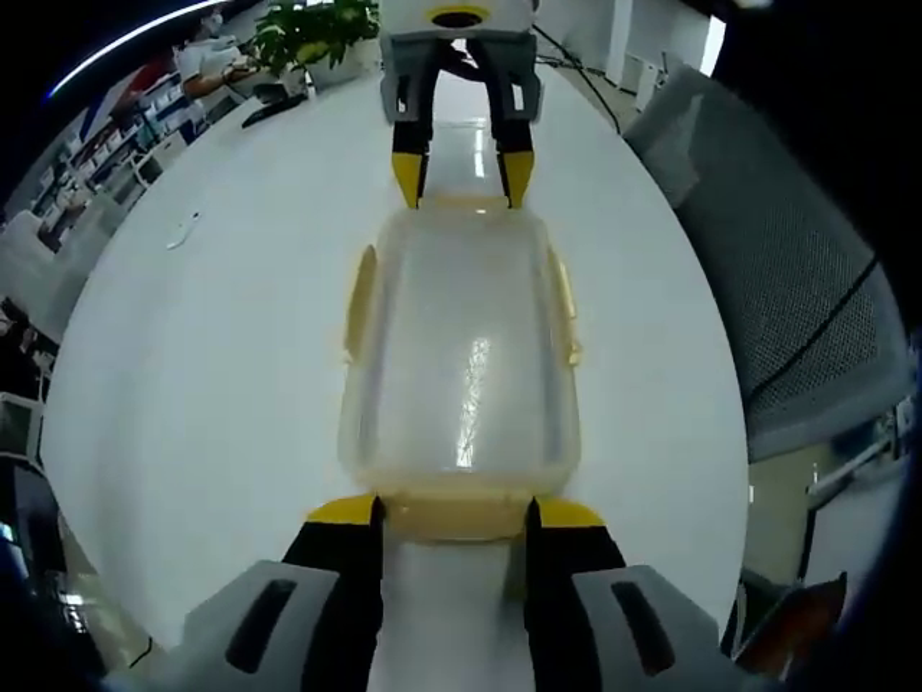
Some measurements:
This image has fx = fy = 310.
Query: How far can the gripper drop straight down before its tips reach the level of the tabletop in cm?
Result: About 2.1cm
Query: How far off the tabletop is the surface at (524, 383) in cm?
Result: About 1.6cm
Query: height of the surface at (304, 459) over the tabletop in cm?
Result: About 0.0cm
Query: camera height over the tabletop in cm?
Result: About 15.5cm
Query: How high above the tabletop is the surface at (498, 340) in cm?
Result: About 1.6cm
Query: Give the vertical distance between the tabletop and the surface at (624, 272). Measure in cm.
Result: About 0.0cm
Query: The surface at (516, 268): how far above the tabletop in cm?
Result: About 1.6cm
